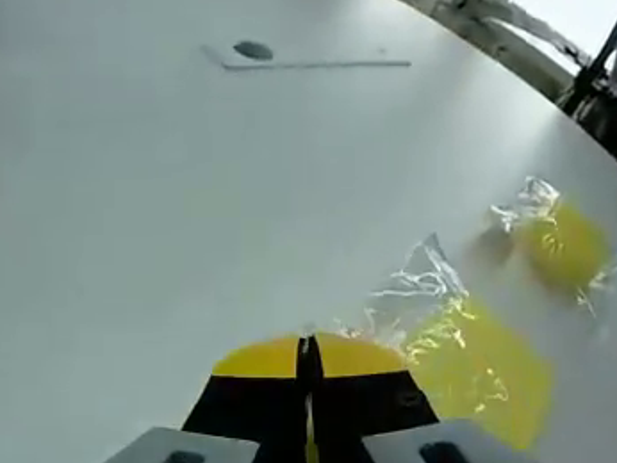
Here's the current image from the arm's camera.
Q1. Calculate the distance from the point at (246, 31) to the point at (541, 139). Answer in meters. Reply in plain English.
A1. A straight line from the point at (246, 31) to the point at (541, 139) would be 0.435 m long.

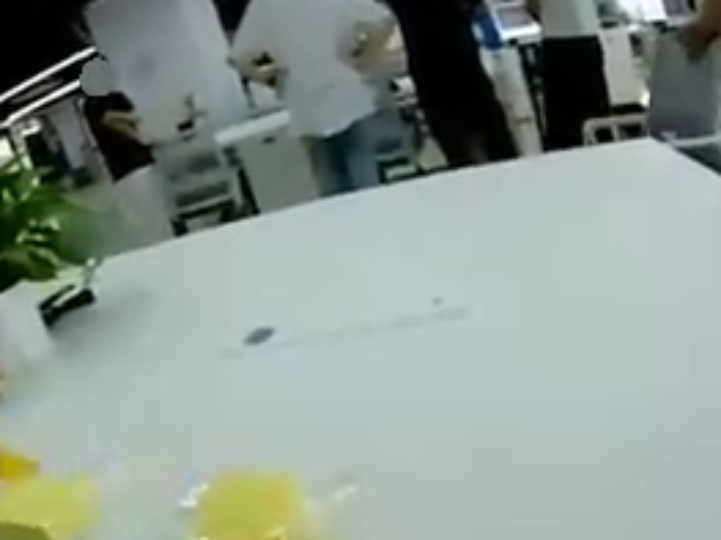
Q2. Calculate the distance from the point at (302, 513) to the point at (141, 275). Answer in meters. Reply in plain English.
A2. A straight line from the point at (302, 513) to the point at (141, 275) would be 0.857 m long.

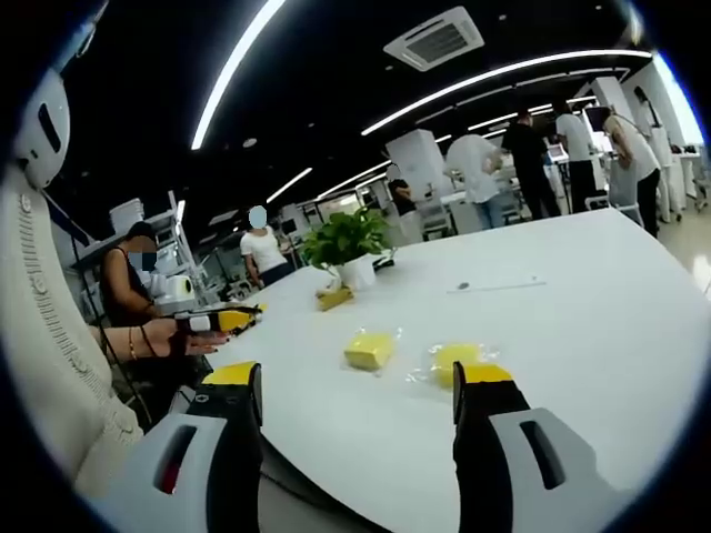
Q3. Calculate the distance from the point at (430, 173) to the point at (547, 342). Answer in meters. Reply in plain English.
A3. A straight line from the point at (430, 173) to the point at (547, 342) would be 5.671 m long.

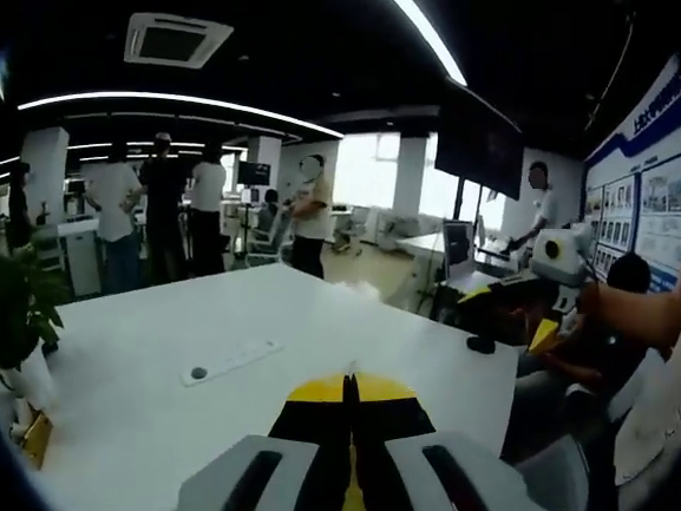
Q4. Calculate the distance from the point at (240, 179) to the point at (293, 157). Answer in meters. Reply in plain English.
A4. A straight line from the point at (240, 179) to the point at (293, 157) would be 3.760 m long.

